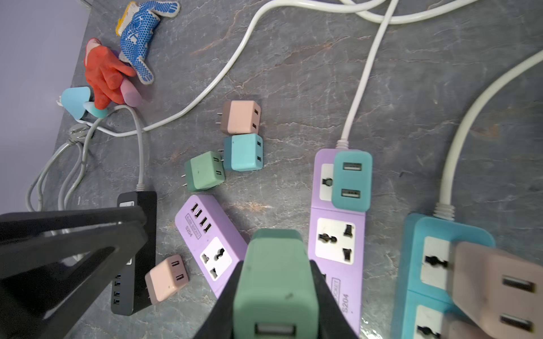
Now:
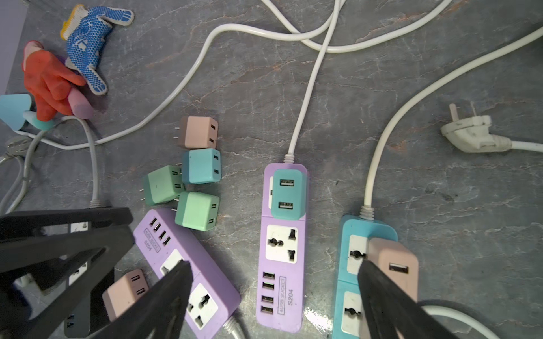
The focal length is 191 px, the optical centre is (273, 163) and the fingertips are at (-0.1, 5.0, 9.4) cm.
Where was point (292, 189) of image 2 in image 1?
[360, 174]
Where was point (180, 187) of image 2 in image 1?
[221, 174]
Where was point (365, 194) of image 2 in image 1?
[441, 189]
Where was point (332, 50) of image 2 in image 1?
[397, 20]
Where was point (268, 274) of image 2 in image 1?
[318, 274]
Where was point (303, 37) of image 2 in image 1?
[360, 9]
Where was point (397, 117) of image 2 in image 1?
[487, 94]
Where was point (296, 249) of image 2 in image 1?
[352, 247]
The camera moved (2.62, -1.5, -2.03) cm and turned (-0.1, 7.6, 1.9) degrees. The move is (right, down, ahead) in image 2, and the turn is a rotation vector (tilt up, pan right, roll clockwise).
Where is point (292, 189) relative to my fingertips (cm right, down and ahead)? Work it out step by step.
Match in image 1: (360, 174)
Lens distortion: small
Corrected for the turn = (360, 174) rotated by (0.1, -7.6, -1.9) degrees = (331, 171)
Shift in x = 331 - 292 = 39 px
Pixels from centre = 331 - 273 = 58 px
Depth = (focal length * move right - pixels from centre * move ahead) / shift = (191 * 2.62 - 58 * (-2.03)) / 39 = (500.42 - (-117.74)) / 39 = 618.16 / 39 = 15.9 cm
Right of the camera ≈ 1.6 cm
Down from the camera ≈ 2.0 cm
From the fingertips = (right, down, depth) - fingertips = (1.6, 2.0, 15.9) - (-0.1, 5.0, 9.4) = (1.7, -3.0, 6.5) cm
Between the fingers? no
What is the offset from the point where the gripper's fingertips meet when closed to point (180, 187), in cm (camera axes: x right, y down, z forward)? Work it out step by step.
Match in image 1: (221, 174)
Lens distortion: small
Corrected for the turn = (221, 174) rotated by (0.1, -7.6, -1.9) degrees = (193, 176)
Shift in x = 193 - 180 = 13 px
Pixels from centre = 193 - 273 = -80 px
Depth = (focal length * move right - pixels from centre * move ahead) / shift = (191 * 2.62 - (-80) * (-2.03)) / 13 = (500.42 - 162.4) / 13 = 338.02 / 13 = 26.0 cm
Right of the camera ≈ -12.7 cm
Down from the camera ≈ 3.1 cm
From the fingertips = (right, down, depth) - fingertips = (-12.7, 3.1, 26.0) - (-0.1, 5.0, 9.4) = (-12.6, -1.9, 16.6) cm
Between the fingers? no
